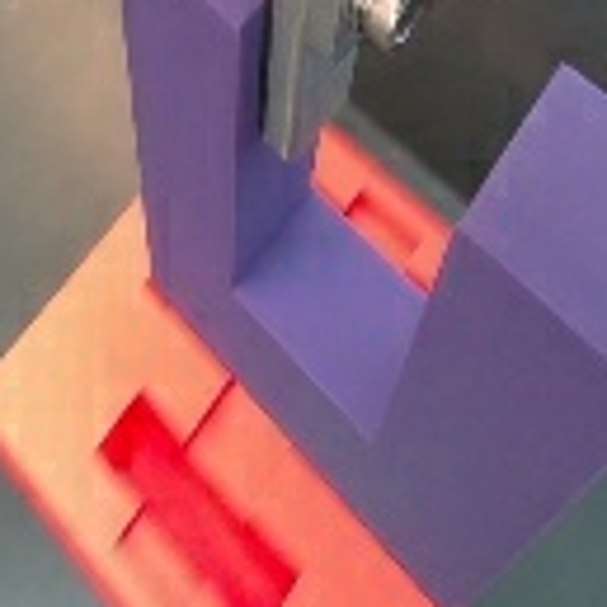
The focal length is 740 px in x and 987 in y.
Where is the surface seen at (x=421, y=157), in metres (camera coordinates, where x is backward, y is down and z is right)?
(-0.508, -0.075, 0.078)

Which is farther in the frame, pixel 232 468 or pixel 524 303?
pixel 232 468

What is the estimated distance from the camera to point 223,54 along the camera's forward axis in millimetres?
122

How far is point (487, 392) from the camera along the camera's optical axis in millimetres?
125

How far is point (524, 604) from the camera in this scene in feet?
1.383

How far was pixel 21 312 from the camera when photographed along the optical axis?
1.439 ft

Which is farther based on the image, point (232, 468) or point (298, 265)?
point (232, 468)

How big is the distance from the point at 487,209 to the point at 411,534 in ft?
0.288

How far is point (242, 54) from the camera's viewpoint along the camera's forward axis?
0.120 meters

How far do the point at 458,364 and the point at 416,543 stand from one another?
66 mm

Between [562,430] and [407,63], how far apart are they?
15.42 inches

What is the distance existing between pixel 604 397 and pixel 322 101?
60 millimetres

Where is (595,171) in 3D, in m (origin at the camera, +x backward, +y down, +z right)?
(-0.112, -0.015, 0.042)

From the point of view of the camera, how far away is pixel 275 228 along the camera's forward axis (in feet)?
0.581

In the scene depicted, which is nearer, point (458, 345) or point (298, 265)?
point (458, 345)

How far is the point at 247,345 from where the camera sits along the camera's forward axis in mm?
187

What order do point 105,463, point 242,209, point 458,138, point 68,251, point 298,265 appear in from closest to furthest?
point 242,209
point 298,265
point 105,463
point 68,251
point 458,138

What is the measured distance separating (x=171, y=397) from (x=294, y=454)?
0.214ft

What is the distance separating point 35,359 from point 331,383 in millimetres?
251

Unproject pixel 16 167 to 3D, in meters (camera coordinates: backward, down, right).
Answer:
(-0.474, -0.069, -0.194)

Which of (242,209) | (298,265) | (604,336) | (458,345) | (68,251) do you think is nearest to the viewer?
(604,336)

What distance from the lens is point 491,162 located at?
48.1 centimetres

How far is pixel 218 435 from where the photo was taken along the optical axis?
382 millimetres
